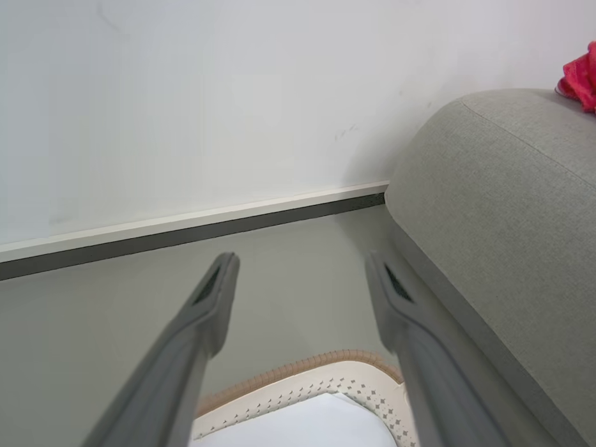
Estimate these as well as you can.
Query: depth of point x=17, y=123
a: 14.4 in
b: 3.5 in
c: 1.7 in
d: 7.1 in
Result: a
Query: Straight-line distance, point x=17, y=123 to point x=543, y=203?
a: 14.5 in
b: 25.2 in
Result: b
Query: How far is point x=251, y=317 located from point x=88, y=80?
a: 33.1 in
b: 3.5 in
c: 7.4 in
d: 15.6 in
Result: d
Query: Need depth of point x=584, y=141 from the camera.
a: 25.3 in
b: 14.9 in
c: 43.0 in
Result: b
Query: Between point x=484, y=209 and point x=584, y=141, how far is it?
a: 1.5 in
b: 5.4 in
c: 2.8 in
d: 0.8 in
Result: b
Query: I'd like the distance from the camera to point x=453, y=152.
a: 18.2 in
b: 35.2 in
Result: a
